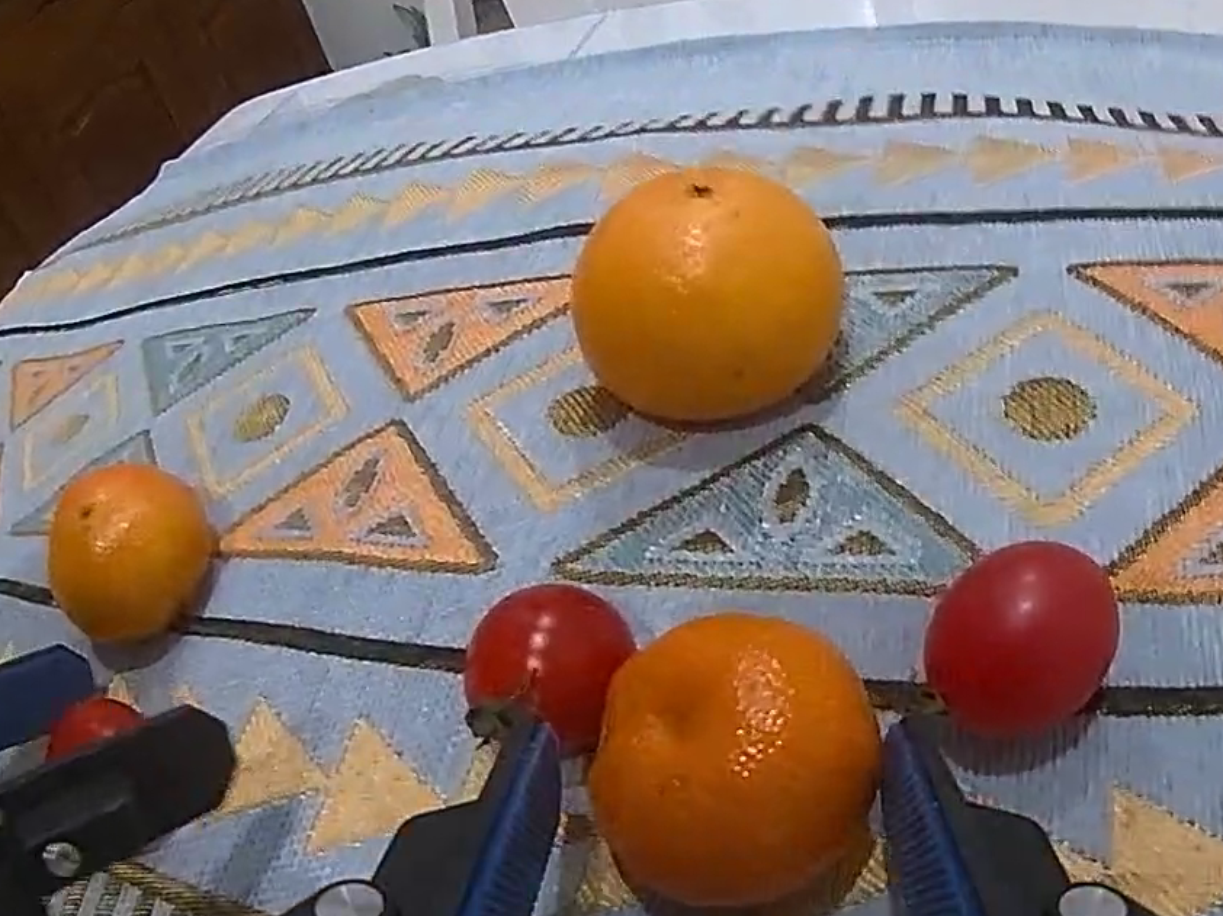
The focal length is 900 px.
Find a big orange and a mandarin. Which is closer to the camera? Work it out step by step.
Big orange: at (708, 293), depth ~ 16.5 cm
Mandarin: at (737, 758), depth ~ 11.1 cm
Depths: 11.1 < 16.5
Closer to the camera: mandarin
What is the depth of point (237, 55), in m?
1.324
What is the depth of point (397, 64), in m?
0.470
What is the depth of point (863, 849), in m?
0.129
